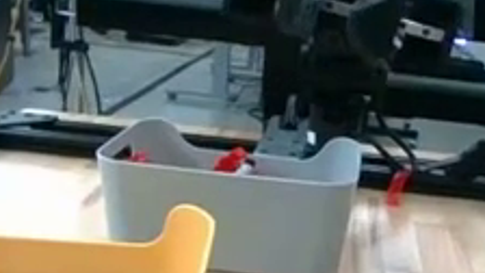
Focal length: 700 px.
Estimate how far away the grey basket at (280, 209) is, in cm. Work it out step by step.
Actual span ≈ 17.9 cm
Opposite edges: (103, 186), (348, 212)
Apparent span = √((348 − 103)² + (212 − 186)²) = 246 px
Distance from the camera = focal length × actual span ÷ apparent span = 700 × 17.9 ÷ 246 = 50.9 cm
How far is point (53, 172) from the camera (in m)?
0.70
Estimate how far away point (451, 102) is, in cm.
110.3
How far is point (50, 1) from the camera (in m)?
1.10
